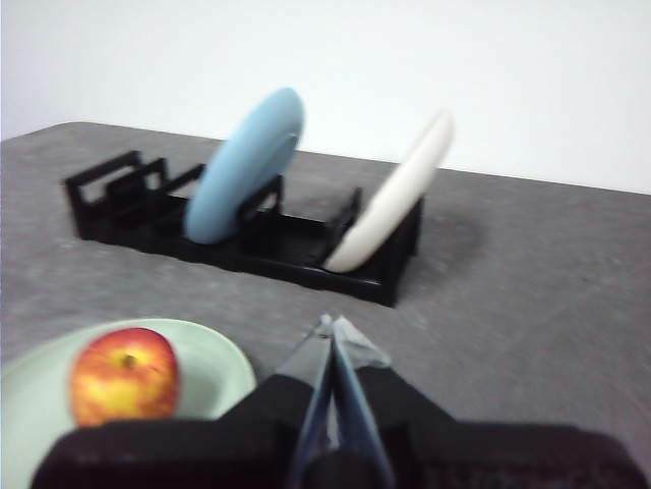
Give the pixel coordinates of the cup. Not in frame
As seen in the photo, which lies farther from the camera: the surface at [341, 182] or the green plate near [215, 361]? surface at [341, 182]
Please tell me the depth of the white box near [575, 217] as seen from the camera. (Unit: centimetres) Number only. No white box in this image
